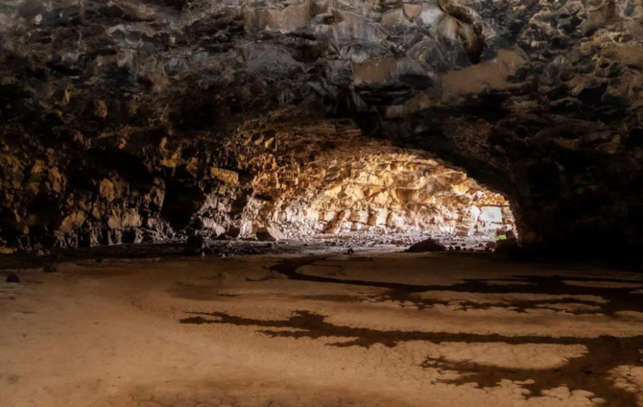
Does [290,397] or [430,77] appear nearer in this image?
[290,397]

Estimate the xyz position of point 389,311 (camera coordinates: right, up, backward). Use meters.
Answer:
(0.72, -1.15, -5.04)

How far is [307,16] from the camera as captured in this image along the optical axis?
7191 mm

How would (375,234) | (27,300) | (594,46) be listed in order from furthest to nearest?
(375,234)
(594,46)
(27,300)

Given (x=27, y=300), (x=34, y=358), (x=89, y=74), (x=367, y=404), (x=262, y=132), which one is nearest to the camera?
(x=367, y=404)

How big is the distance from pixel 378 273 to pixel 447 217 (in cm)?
1998

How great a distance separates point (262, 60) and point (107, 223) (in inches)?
295

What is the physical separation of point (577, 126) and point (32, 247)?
1233 cm

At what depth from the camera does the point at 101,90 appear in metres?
9.03

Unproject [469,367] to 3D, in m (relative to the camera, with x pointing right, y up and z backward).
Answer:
(1.03, -1.14, -3.29)

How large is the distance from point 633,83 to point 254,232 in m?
13.5

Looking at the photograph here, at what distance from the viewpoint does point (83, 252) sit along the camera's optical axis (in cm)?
1071

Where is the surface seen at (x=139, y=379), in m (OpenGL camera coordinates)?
(-1.15, -1.11, -2.98)

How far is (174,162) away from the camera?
13.1 m

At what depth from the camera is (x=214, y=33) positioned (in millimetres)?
7453

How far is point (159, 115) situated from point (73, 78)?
220 cm

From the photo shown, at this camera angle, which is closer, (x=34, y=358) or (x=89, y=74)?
(x=34, y=358)

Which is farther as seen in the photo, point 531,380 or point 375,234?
point 375,234

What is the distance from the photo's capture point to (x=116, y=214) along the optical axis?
13367mm

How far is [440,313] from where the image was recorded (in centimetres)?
494

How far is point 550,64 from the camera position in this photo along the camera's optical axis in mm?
7633

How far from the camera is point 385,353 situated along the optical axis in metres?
3.61

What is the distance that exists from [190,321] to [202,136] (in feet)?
26.7
